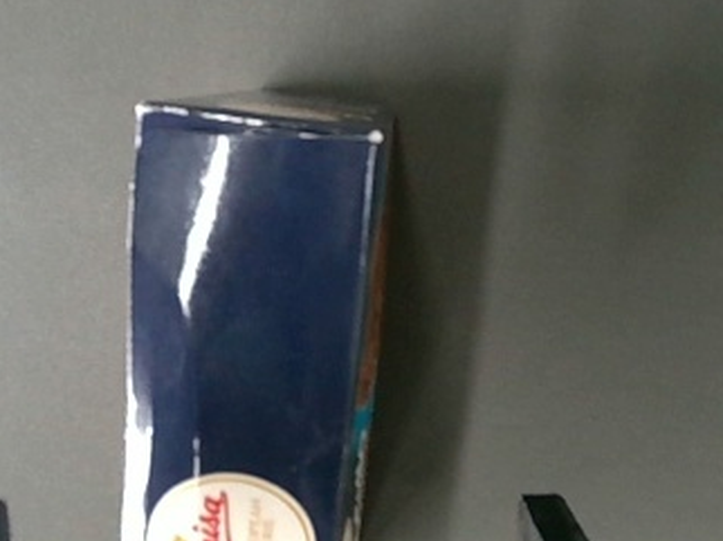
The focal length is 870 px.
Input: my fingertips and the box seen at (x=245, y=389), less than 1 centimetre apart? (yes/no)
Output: no
